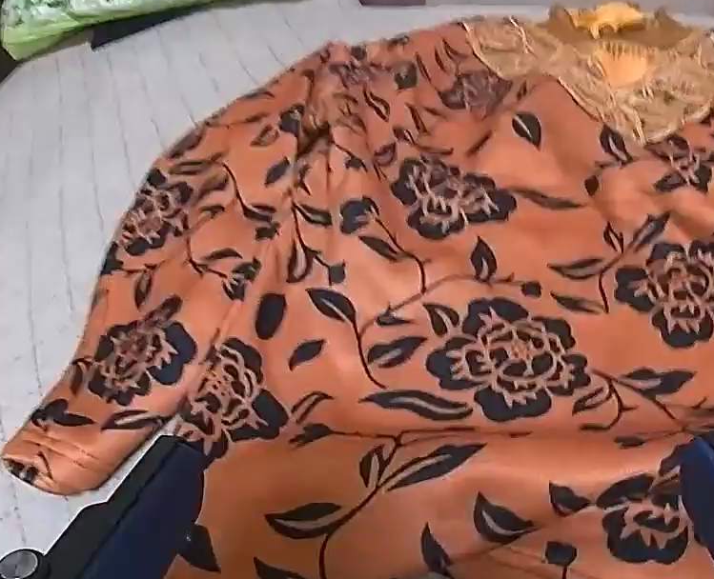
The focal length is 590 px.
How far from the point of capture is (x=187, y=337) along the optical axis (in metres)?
0.28

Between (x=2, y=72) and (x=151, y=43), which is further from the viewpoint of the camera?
(x=2, y=72)

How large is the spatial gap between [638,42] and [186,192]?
0.36 meters

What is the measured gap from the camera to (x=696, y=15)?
0.49m

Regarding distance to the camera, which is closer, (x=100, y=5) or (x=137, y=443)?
(x=137, y=443)

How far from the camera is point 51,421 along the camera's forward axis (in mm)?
248

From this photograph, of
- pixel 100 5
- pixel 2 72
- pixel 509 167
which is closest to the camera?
pixel 509 167

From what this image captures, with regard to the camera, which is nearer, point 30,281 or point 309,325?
point 309,325

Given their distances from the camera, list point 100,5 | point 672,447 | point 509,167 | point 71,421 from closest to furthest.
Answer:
point 672,447 < point 71,421 < point 509,167 < point 100,5

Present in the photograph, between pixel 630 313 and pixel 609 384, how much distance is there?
0.04m

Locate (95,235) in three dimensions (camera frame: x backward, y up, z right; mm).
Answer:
(-393, 36, -188)

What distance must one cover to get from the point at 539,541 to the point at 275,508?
0.320ft

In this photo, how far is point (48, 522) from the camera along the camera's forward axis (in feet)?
0.82

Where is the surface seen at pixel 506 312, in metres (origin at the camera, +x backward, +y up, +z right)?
(-0.273, -0.011, 0.070)

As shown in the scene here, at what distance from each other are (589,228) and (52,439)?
0.29m

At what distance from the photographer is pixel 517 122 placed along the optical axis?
0.35 m

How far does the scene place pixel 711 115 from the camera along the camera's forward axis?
0.34 meters

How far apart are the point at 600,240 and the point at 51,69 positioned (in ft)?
2.25

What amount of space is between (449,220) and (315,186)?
8.1 cm

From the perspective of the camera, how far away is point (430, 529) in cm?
19.0

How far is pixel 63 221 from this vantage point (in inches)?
16.39

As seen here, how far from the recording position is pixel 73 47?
675 millimetres

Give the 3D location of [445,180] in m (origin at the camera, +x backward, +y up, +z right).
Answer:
(-0.335, 0.063, 0.051)
